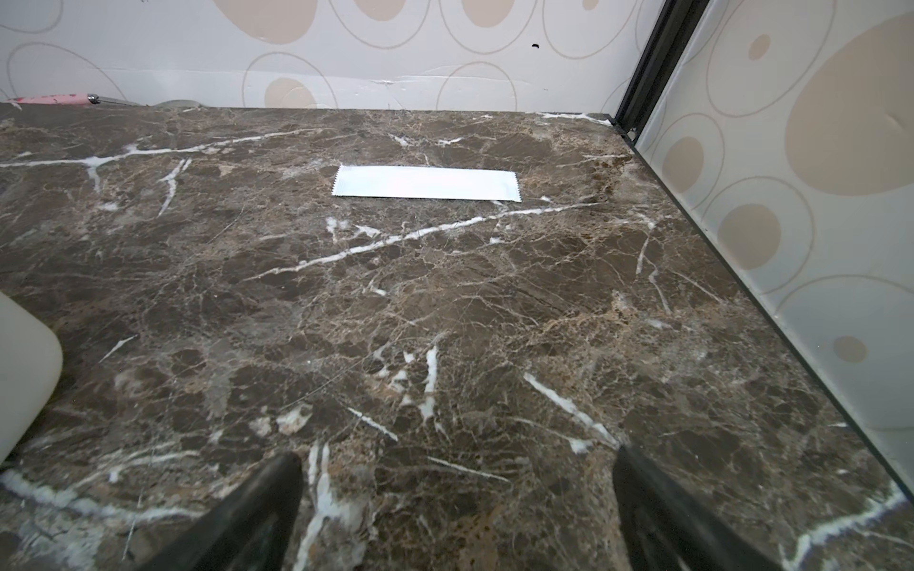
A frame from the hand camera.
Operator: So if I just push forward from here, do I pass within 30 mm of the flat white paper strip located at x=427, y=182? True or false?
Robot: false
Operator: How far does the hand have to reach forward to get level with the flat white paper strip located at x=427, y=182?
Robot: The flat white paper strip located at x=427, y=182 lies ahead of the gripper tips, along the gripper axis, by 0.227 m.
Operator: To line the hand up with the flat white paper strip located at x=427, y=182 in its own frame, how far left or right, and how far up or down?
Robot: To line the gripper up with the flat white paper strip located at x=427, y=182 in its own frame, it should move 0.027 m left and 0.037 m up.
